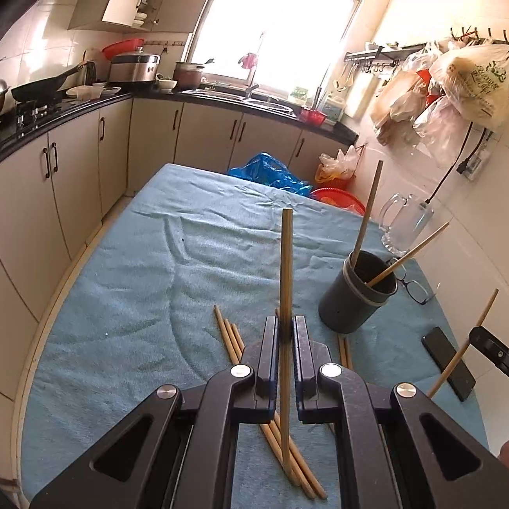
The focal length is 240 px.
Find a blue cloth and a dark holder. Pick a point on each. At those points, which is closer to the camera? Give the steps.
Blue cloth: at (195, 241), depth ≈ 36.9 cm
Dark holder: at (349, 303), depth ≈ 30.2 cm
Depths: 30.2 < 36.9
Closer to the camera: dark holder
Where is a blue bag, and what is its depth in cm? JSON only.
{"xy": [264, 170], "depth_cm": 91.0}
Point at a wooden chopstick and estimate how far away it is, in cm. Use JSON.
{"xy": [456, 359], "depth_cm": 16.7}
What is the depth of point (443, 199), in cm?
67.1
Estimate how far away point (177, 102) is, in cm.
107.7
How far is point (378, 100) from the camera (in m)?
0.945
